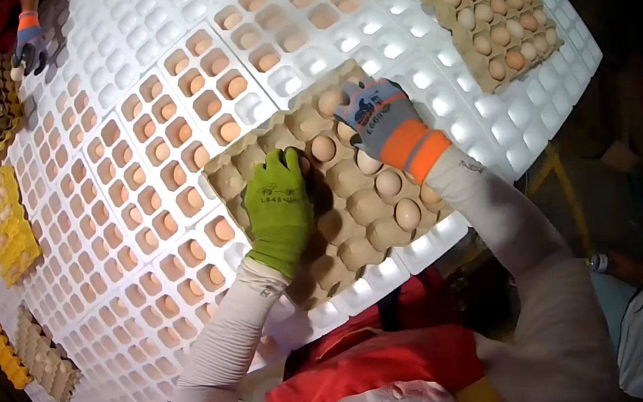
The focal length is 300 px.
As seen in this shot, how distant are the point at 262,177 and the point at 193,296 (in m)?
0.34

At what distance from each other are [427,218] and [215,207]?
1.127 ft

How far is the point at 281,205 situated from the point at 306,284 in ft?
0.56

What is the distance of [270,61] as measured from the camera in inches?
18.53

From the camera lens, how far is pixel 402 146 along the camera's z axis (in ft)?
1.05

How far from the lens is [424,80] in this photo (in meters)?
0.50

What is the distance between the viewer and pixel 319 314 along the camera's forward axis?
544mm

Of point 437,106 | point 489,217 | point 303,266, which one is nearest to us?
point 489,217

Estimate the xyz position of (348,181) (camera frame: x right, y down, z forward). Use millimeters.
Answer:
(43, -30, 461)

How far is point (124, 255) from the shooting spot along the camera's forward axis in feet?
1.75

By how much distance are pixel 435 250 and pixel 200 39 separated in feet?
1.93

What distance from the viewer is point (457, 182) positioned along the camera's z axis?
0.981 ft

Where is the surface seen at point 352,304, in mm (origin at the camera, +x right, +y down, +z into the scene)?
(58, 182, 499)

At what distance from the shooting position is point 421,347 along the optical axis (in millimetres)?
276

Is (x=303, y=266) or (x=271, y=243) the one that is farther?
(x=303, y=266)

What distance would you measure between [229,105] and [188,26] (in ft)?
0.63

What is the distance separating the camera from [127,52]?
1.488ft

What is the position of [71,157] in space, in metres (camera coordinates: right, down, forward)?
(-0.548, -0.087, 0.478)

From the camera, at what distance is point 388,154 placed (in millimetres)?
329

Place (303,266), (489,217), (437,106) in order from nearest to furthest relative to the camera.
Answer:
1. (489,217)
2. (303,266)
3. (437,106)

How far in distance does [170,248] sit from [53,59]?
0.60 meters

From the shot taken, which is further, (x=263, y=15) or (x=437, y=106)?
(x=437, y=106)

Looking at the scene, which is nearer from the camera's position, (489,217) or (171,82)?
(489,217)
